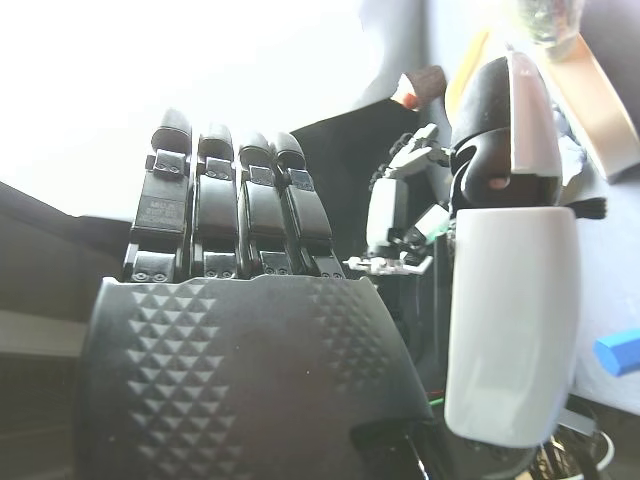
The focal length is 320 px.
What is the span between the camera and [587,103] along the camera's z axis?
0.181 metres

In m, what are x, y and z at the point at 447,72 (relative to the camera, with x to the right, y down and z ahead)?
(0.202, -0.299, 0.501)

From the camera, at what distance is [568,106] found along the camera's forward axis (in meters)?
0.187

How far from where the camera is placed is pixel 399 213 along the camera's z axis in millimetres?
437

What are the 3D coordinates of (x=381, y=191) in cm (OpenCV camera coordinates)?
(8.5, -9.5, 45.7)

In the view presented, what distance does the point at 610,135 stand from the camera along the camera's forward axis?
17.6cm

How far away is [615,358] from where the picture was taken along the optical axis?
0.795 ft

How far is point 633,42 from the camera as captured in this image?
0.648ft

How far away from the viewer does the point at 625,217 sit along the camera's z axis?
0.248m

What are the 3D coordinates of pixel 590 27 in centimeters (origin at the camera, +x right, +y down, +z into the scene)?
(20.4, -17.5, 22.5)

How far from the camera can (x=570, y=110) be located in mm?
187

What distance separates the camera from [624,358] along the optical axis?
0.241 m
